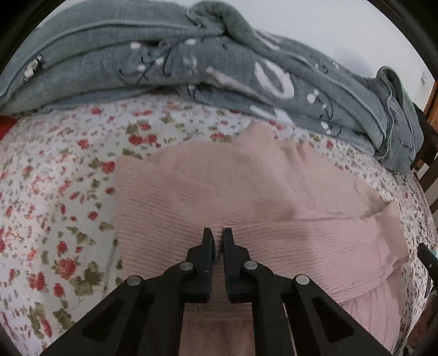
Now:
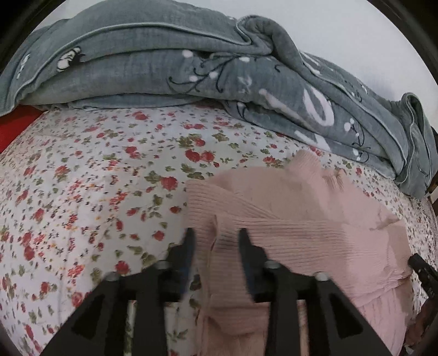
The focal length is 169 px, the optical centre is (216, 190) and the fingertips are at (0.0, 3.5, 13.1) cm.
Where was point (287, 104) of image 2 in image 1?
[236, 79]
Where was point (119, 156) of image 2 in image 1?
[71, 149]
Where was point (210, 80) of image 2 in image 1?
[156, 66]
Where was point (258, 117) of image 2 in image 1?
[210, 97]
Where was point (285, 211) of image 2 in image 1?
[225, 183]
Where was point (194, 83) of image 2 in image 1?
[142, 72]
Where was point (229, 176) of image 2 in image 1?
[163, 153]
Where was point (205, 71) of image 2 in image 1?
[152, 59]
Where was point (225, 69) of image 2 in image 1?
[171, 53]
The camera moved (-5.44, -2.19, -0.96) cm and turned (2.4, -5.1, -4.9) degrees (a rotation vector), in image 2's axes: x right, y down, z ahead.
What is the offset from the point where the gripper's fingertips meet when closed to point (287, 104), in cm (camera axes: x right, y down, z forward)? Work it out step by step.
In image 1: (236, 79)
Lens distortion: too large to triangulate
Depth ≈ 25.8 cm
Right of the camera ≈ 12.9 cm
Down from the camera ≈ -15.7 cm
From the fingertips = (right, down, depth) - fingertips = (12.9, -15.7, 25.8) - (0.0, 3.5, 13.1) = (12.9, -19.2, 12.7) cm
Between the fingers? no
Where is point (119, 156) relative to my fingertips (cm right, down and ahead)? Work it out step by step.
In image 1: (71, 149)
Lens distortion: too large to triangulate
Depth ≈ 20.1 cm
Right of the camera ≈ -13.3 cm
Down from the camera ≈ -4.7 cm
From the fingertips = (right, down, depth) - fingertips = (-13.3, -4.7, 20.1) - (0.0, 3.5, 13.1) = (-13.3, -8.2, 7.0) cm
Between the fingers? no
